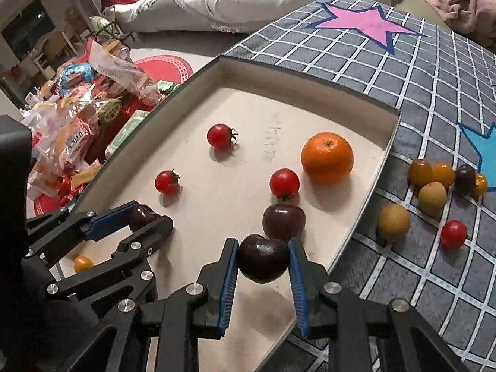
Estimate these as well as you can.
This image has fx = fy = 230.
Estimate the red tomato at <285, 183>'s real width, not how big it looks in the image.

It measures about 2.2cm.

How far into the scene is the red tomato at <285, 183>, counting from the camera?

The camera is 15.9cm from the red tomato at <285, 183>.

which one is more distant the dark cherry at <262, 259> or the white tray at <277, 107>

The white tray is farther.

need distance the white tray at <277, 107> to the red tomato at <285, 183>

~9.8cm

